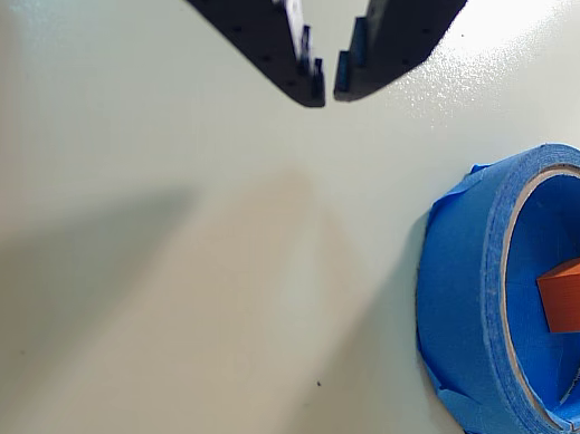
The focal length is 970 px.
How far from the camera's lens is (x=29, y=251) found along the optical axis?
12.6cm

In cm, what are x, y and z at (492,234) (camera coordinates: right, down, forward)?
(3.4, 0.3, 16.0)

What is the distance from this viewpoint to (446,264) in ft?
0.537

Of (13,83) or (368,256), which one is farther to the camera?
(368,256)

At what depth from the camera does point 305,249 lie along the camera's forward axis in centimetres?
15.4

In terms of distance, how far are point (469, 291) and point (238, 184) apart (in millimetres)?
44

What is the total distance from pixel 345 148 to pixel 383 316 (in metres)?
0.030

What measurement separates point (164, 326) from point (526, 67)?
95 millimetres

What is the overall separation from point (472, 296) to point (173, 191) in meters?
0.054

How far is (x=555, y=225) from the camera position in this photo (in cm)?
18.8

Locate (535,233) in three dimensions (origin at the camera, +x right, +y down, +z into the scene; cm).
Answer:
(4.7, 0.3, 18.4)

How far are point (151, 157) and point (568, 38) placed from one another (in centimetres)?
10.4

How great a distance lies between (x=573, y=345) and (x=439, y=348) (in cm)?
3.9

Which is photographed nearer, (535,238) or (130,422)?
(130,422)

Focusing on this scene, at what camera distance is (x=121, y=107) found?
0.443 ft

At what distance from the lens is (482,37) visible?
18.3 centimetres

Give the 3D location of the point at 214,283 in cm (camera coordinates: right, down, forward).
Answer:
(-1.1, 1.0, 14.3)

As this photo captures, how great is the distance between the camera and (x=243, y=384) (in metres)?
0.146

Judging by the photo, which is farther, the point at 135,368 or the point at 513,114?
the point at 513,114

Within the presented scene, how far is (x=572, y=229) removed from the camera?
0.189m

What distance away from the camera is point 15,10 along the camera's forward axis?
0.127 m
